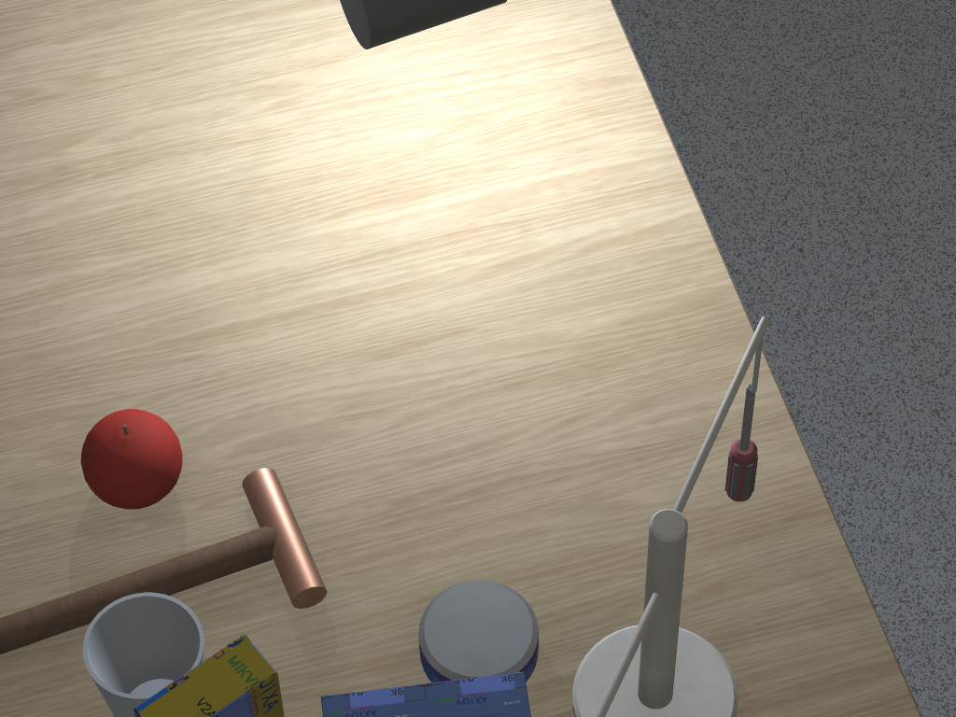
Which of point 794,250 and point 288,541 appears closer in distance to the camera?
point 288,541

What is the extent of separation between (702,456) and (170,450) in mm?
436

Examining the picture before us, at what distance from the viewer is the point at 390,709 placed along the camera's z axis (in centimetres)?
184.4

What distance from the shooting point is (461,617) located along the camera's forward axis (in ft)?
6.344

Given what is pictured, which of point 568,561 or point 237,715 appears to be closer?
point 237,715

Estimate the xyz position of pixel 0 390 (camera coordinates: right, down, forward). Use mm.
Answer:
(-367, 25, 2096)

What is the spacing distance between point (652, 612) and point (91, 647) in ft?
1.272

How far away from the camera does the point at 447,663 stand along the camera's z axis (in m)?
1.913

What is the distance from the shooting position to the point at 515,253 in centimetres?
216.5

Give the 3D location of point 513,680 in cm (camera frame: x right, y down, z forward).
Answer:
(2.4, 21.9, 185.6)

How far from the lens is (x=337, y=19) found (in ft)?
7.589

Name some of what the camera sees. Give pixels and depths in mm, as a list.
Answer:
- screwdriver (743, 457): 1940 mm
- hammer (189, 570): 1973 mm

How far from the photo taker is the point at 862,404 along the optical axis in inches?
126.30

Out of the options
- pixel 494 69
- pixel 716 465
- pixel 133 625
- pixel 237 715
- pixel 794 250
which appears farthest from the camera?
pixel 794 250

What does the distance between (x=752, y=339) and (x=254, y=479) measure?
16.31 inches

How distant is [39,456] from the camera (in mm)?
2060

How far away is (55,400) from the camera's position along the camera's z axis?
2.090m

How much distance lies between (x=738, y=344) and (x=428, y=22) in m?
0.393
